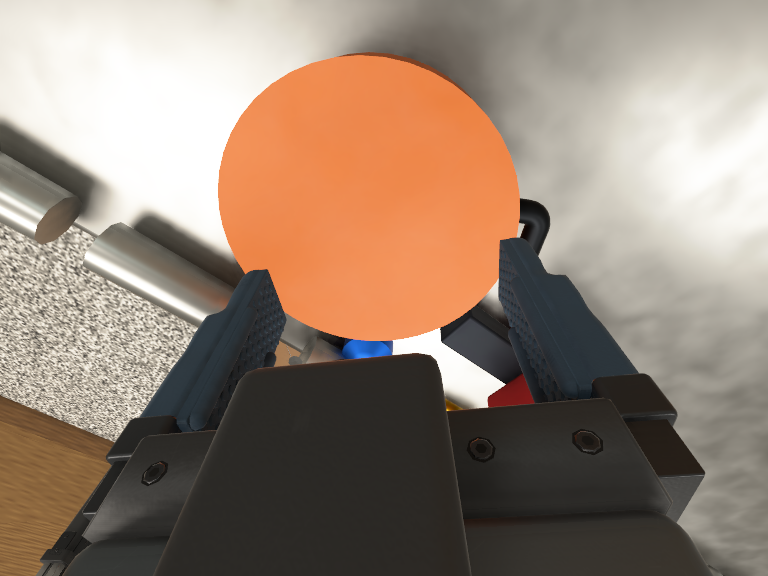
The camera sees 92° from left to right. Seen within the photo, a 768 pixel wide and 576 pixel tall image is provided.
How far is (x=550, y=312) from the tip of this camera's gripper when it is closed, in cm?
7.1

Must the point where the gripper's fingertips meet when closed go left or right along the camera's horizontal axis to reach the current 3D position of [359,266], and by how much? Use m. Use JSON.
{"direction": "left", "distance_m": 0.021}

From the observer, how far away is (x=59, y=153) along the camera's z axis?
0.409 metres

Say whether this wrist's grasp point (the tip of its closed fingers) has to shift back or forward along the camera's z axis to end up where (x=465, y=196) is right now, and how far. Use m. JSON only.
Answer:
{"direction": "forward", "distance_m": 0.116}

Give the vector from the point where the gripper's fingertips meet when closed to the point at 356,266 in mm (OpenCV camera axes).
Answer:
(-24, -16, 157)

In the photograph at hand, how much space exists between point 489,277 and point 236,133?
22.2cm

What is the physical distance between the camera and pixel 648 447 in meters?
0.071

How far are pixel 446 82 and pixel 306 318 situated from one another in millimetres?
227

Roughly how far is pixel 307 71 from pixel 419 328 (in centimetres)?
22.4

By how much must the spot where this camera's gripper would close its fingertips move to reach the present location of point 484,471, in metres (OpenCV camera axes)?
(0.016, 0.033, -0.097)

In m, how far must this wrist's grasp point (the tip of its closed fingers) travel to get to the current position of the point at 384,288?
0.167

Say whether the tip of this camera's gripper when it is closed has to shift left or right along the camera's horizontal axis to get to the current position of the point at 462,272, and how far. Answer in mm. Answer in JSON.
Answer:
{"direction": "right", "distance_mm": 65}

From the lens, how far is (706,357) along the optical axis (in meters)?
0.500

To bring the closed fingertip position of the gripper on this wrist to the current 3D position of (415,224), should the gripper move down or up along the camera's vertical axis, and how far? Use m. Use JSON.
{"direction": "up", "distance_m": 0.047}

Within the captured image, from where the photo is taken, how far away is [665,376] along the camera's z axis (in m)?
0.525

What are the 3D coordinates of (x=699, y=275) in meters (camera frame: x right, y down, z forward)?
(0.368, -0.015, 0.433)

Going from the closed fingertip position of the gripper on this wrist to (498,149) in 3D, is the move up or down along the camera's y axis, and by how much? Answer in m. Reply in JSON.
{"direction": "up", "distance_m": 0.092}

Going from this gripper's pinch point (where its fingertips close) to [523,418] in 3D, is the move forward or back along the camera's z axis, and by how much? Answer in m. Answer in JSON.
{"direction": "back", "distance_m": 0.090}

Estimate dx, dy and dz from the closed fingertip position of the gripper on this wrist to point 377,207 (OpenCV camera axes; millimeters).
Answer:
(-5, -59, 126)

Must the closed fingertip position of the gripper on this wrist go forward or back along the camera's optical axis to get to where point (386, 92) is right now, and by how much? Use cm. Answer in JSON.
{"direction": "forward", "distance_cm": 8.1}
